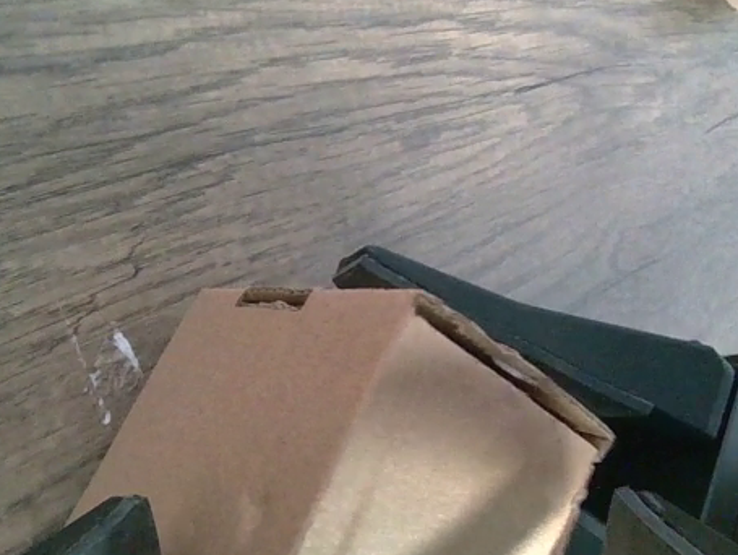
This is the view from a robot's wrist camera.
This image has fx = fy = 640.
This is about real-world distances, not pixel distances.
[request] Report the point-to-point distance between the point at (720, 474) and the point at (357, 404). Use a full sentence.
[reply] Between the point at (720, 474) and the point at (357, 404), the distance is 7.7 cm.
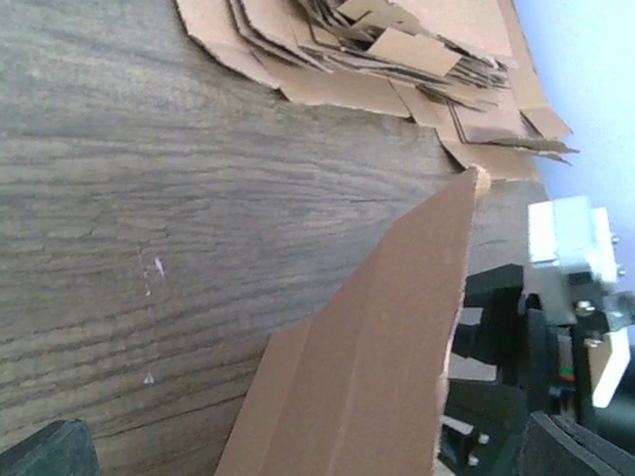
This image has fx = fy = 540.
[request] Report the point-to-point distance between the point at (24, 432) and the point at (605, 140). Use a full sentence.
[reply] Between the point at (24, 432) and the point at (605, 140), the distance is 77.6 cm.
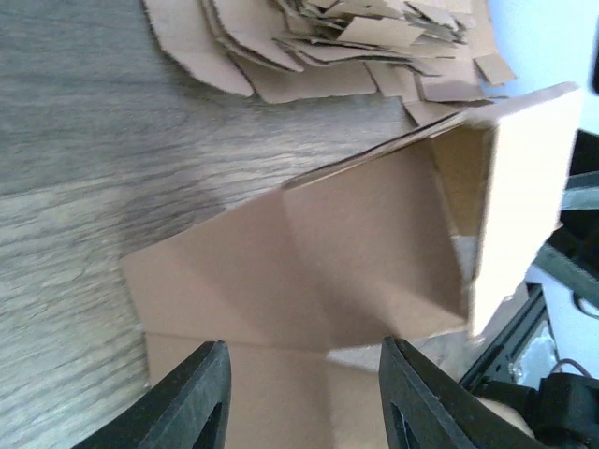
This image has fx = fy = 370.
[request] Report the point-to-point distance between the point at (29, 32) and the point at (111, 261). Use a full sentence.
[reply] Between the point at (29, 32) and the point at (111, 261), the distance is 14.9 cm.
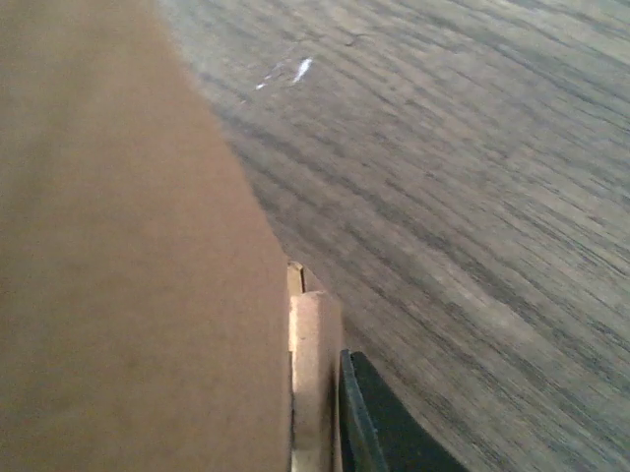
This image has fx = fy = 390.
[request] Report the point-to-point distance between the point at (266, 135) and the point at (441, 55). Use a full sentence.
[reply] Between the point at (266, 135) and the point at (441, 55), the distance is 6.9 cm.
